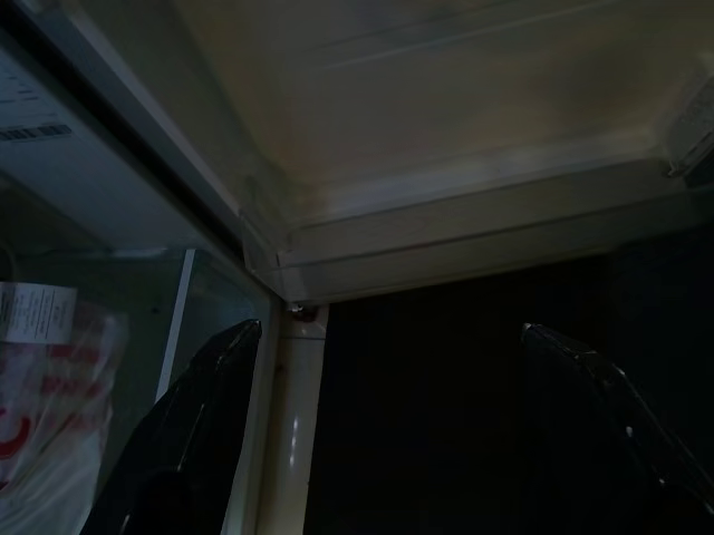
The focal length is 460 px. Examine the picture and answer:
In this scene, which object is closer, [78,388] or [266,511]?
[78,388]

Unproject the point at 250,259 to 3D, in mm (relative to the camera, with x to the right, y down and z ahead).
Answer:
(-101, -7, 419)

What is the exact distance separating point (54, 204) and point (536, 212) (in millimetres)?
467

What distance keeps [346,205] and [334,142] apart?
82 millimetres

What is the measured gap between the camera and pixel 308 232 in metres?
0.480

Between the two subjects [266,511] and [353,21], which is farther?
[266,511]

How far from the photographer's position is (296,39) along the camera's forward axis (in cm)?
32.6

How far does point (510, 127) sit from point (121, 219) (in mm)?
396

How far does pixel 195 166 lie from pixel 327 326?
0.464m

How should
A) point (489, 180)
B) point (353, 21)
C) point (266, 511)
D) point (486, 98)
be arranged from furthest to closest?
point (266, 511) → point (489, 180) → point (486, 98) → point (353, 21)

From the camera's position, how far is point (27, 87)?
0.298 m

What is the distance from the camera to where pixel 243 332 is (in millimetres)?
100

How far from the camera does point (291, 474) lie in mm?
705

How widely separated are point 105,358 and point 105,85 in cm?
28.3

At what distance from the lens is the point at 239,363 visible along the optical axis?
90 millimetres

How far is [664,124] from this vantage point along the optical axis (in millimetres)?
435

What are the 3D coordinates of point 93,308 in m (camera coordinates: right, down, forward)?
(-0.270, 0.042, 0.458)

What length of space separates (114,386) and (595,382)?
49.7cm

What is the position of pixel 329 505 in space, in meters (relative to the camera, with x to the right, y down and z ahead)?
(-0.046, 0.360, 0.683)

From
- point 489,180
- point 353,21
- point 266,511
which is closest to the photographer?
point 353,21

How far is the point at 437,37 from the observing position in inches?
12.98

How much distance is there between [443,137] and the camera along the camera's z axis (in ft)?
1.418

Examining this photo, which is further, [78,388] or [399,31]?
[78,388]
